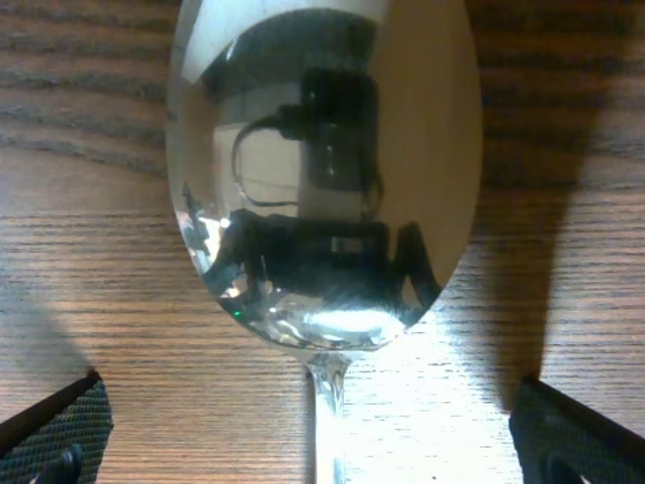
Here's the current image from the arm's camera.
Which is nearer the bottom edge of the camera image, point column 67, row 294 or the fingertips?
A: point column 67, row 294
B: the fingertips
B

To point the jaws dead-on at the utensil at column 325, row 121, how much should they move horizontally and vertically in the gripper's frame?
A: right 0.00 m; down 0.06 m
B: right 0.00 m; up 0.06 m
B

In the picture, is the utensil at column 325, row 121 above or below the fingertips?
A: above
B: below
A

